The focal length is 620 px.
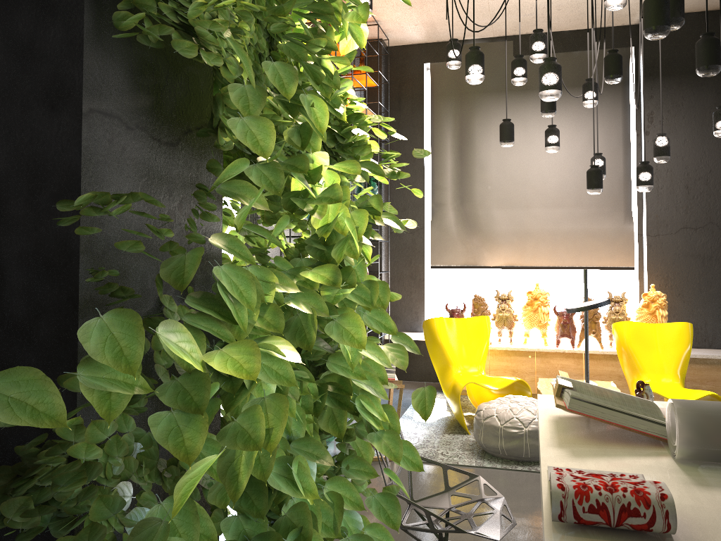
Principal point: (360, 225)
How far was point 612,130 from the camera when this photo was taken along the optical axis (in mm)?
6729

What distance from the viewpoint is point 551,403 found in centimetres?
280

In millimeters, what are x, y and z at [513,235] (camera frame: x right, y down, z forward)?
(1707, 115, 6940)

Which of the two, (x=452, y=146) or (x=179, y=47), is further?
(x=452, y=146)

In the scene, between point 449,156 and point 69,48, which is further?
point 449,156

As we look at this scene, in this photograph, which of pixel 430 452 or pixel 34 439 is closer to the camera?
pixel 34 439

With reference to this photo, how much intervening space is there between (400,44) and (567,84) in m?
1.97

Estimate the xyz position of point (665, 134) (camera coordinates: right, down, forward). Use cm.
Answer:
(243, -73, 498)

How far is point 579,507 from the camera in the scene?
1498 millimetres

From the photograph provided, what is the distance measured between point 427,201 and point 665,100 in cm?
273

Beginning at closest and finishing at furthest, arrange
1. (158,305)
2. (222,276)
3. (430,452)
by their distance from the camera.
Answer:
(222,276) → (158,305) → (430,452)

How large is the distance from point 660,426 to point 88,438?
200 cm

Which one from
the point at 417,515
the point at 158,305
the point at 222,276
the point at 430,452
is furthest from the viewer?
the point at 430,452

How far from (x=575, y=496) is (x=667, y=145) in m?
4.14

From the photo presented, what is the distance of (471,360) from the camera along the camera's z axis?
18.7ft

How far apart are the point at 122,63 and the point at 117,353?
0.66m

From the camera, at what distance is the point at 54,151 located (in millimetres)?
1024

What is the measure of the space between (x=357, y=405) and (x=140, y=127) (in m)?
0.65

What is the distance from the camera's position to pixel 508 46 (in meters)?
7.05

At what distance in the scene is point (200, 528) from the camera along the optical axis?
78cm

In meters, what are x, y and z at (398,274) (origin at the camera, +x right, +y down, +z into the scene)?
(0.45, 0.57, 7.28)

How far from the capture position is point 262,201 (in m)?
0.89

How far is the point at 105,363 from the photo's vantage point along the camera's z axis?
0.63 meters
